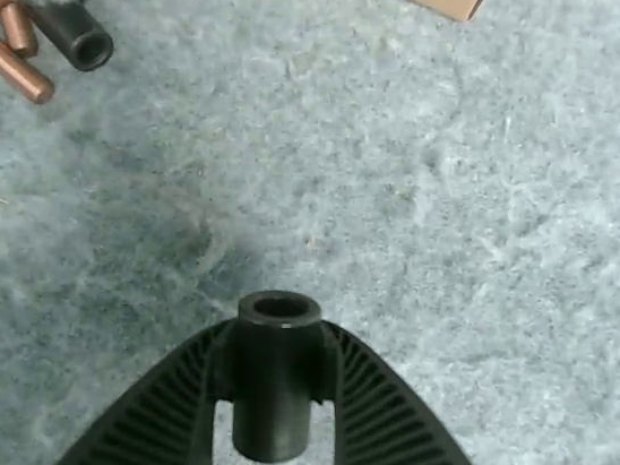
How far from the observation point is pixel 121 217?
0.18 m

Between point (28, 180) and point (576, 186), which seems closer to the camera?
point (28, 180)

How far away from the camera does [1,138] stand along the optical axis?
7.12 inches

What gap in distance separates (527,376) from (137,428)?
14.1 cm

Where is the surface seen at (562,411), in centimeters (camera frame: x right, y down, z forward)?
(8.6, 6.1, 17.5)

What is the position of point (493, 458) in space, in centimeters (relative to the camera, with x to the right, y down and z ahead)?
(6.0, 7.4, 16.8)

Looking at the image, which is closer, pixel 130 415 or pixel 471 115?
pixel 130 415

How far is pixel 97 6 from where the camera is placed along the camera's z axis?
0.662ft

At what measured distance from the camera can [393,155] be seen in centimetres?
19.8

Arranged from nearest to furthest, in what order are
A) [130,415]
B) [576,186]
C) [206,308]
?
[130,415], [206,308], [576,186]

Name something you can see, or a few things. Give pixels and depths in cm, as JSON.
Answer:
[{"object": "black sleeve", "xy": [274, 380], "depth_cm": 10.6}]

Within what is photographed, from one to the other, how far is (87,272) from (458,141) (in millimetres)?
146

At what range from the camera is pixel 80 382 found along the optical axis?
160mm

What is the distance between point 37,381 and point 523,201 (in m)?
0.18

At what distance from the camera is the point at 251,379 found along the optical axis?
10.7cm

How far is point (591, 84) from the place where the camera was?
0.721 feet

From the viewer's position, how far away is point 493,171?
7.91 inches

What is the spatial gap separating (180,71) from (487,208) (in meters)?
0.13
